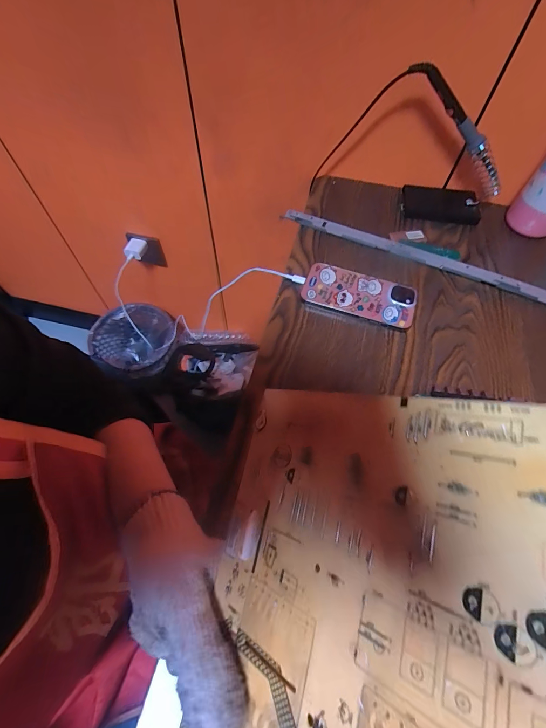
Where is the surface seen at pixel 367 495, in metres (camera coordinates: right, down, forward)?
(0.041, 0.058, 0.144)

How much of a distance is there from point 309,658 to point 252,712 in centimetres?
4.1

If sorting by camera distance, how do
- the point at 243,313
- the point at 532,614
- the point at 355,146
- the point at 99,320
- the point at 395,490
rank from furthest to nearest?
the point at 243,313 > the point at 99,320 > the point at 355,146 > the point at 395,490 > the point at 532,614

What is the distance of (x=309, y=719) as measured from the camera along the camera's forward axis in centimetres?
12.9

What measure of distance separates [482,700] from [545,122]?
0.60 m

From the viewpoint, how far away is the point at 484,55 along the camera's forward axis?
17.13 inches

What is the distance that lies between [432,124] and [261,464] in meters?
0.55

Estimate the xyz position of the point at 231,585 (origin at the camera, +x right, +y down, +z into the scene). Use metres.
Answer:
(-0.023, 0.121, 0.179)

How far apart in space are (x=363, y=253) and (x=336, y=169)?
0.19m

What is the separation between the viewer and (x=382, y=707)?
11.5 centimetres

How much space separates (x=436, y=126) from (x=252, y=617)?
62.2 centimetres

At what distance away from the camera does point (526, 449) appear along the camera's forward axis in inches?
4.36

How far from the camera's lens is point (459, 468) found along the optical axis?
12.2cm

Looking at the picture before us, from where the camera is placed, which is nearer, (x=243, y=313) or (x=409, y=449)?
(x=409, y=449)

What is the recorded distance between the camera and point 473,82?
18.68 inches

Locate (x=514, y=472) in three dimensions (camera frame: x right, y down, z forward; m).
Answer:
(0.082, 0.037, 0.111)

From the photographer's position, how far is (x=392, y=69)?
43.3 cm

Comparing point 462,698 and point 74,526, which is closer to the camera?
point 462,698

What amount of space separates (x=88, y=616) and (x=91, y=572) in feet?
0.10

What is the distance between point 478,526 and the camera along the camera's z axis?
11.3 cm

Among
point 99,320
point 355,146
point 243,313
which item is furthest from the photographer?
point 243,313

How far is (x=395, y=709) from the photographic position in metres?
0.11

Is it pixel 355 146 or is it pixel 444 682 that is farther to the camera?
pixel 355 146
